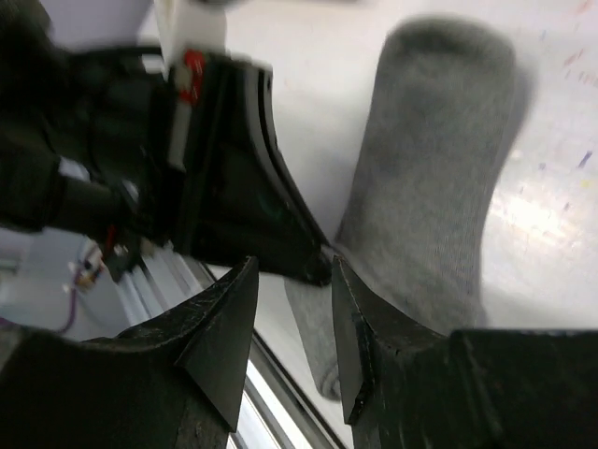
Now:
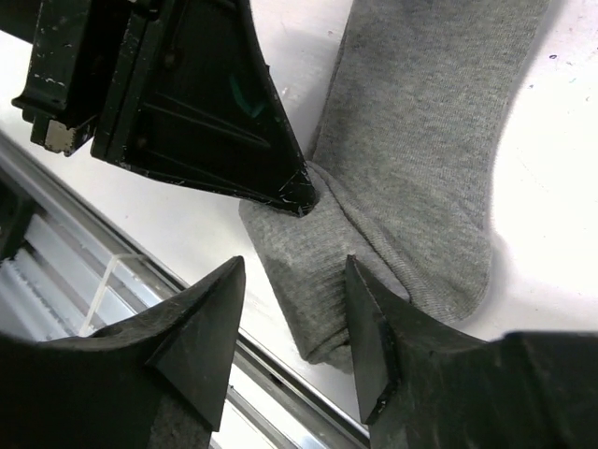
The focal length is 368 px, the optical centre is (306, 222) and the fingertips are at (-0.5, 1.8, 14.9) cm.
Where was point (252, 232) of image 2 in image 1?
[289, 299]
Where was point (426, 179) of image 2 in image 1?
[424, 254]
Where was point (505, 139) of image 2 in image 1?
[487, 220]
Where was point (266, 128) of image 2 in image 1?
[286, 224]
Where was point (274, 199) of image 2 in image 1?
[299, 274]
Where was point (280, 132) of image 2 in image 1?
[297, 225]
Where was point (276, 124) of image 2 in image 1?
[293, 220]
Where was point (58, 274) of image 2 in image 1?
[158, 289]
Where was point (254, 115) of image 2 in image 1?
[277, 217]
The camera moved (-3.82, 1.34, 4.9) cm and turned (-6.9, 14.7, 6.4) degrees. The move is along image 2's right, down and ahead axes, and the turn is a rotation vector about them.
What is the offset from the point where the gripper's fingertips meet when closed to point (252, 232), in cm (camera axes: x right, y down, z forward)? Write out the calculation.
In image 1: (289, 299)
Lens distortion: small
With the camera's turn undone = (289, 299) rotated by (6.9, -14.7, -6.4) degrees = (199, 263)
Parallax in x = 199 - 252 = -53 px
Pixels from centre = 199 - 306 = -107 px
Depth = (focal length * move right - pixels from centre * move ahead) / parallax = (368 * (-3.82) - (-107) * 4.9) / (-53) = (-1405.76 - (-524.3)) / (-53) = -881.46 / (-53) = 16.6 cm
Right of the camera = (x - centre x) * depth / focal length = (252 - 306) * 16.6 / 368 = -2.4 cm
Down from the camera = (y - centre y) * depth / focal length = (232 - 222) * 16.6 / 368 = 0.5 cm
From the fingertips = (right, down, depth) - fingertips = (-2.4, 0.5, 16.6) - (-0.5, 1.8, 14.9) = (-1.9, -1.3, 1.7) cm
Between the fingers? no
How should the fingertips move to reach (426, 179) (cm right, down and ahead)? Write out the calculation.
In image 1: (424, 254)
Lens distortion: small
With the camera's turn undone = (424, 254) rotated by (6.9, -14.7, -6.4) degrees = (326, 201)
Parallax in x = 326 - 426 = -100 px
Pixels from centre = 326 - 306 = 20 px
Depth = (focal length * move right - pixels from centre * move ahead) / parallax = (368 * (-3.82) - 20 * 4.9) / (-100) = (-1405.76 - 98) / (-100) = -1503.76 / (-100) = 15.0 cm
Right of the camera = (x - centre x) * depth / focal length = (426 - 306) * 15.0 / 368 = 4.9 cm
Down from the camera = (y - centre y) * depth / focal length = (179 - 222) * 15.0 / 368 = -1.8 cm
From the fingertips = (right, down, depth) - fingertips = (4.9, -1.8, 15.0) - (-0.5, 1.8, 14.9) = (5.4, -3.6, 0.1) cm
Between the fingers? no
